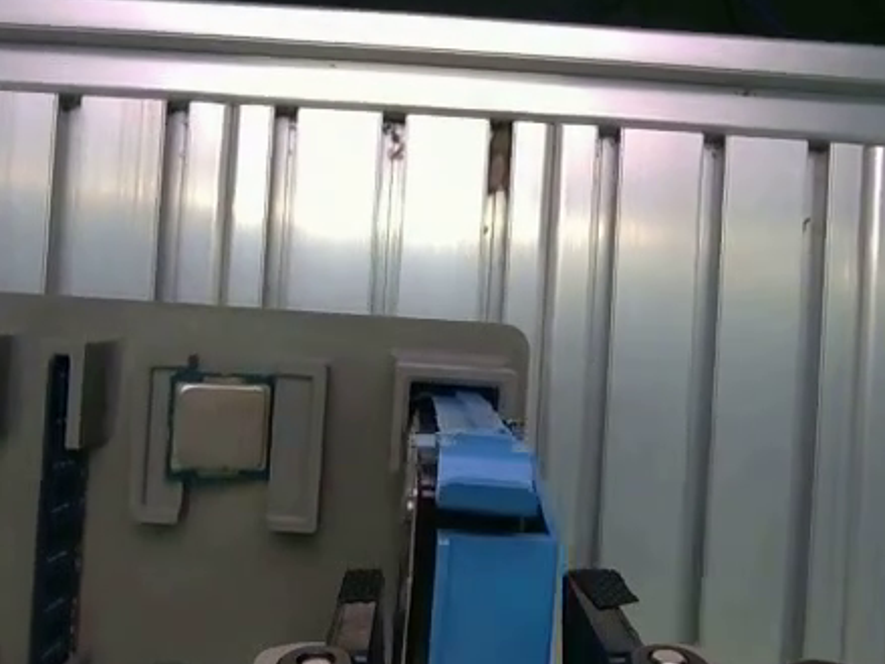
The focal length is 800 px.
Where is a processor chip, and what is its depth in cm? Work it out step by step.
Position in the image: (220, 424)
Edge pixels: (220, 378), (220, 477)
Apparent span = 477 - 378 = 99 px
Actual span ≈ 3.4 cm
Distance = focal length * actual span / apparent span = 800 * 3.4 / 99 = 27.5 cm
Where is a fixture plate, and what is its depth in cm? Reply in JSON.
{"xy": [11, 608], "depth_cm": 28.2}
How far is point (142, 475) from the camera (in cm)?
27.6
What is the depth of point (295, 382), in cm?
27.9
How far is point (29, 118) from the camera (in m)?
0.295
